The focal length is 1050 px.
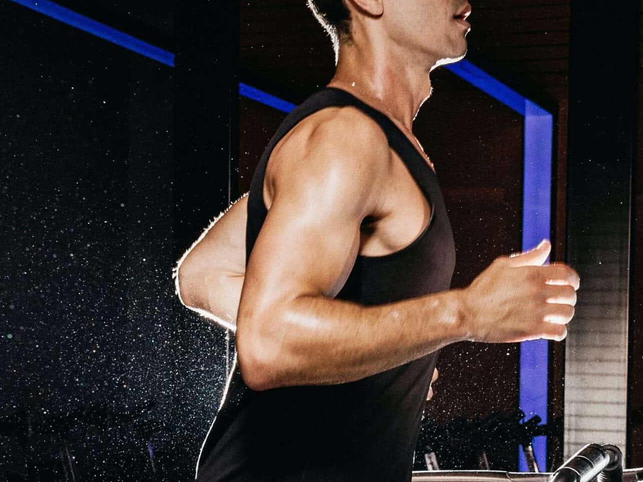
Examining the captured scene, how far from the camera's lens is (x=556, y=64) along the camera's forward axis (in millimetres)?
7813

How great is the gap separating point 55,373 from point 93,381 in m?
0.32

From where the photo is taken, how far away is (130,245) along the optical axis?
6040 mm

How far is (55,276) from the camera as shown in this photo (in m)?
5.32

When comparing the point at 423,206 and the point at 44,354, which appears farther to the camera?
the point at 44,354

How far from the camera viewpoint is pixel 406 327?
3.39ft

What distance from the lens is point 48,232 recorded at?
17.3ft

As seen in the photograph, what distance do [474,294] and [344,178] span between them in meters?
0.21

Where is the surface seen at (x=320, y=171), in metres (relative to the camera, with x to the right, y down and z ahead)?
(0.00, -0.07, 1.14)

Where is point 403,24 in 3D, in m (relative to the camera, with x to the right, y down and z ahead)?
(0.11, -0.29, 1.43)

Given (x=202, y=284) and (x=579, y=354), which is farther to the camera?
(x=579, y=354)

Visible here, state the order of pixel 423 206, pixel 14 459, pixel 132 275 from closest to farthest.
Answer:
pixel 423 206 → pixel 14 459 → pixel 132 275

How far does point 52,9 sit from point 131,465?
6.94ft

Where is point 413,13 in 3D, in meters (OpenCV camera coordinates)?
(0.12, -0.31, 1.42)

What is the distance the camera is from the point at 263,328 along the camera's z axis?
105 centimetres

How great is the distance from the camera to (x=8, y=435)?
4.32m

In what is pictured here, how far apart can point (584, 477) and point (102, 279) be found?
4.77 metres

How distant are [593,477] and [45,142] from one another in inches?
174

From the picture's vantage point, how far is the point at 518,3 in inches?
257

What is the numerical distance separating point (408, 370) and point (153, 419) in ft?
14.6

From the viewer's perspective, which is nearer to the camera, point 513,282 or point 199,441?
point 513,282

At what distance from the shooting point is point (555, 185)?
793 centimetres

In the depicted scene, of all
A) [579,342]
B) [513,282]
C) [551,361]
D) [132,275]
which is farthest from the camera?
[551,361]
